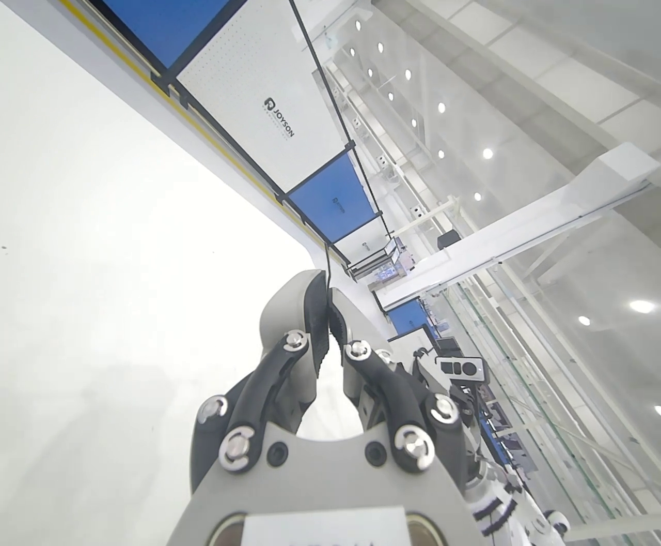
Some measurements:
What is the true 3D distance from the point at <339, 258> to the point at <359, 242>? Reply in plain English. Measured in 3D, the distance from the point at <339, 258> to the point at <359, 242> is 0.44 meters.
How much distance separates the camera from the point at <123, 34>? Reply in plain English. From the viewpoint of this photo, the point at <123, 34> is 1.33 meters away.
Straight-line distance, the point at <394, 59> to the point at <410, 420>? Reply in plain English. In the real scene, the point at <394, 59> and the point at <410, 420> are separated by 6.57 meters, point to point.
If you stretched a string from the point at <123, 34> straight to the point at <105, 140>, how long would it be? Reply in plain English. The point at <123, 34> and the point at <105, 140> sit about 1.99 meters from each other.
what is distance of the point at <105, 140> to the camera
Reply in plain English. From where the picture was taken, the point at <105, 140> is about 0.27 meters away.
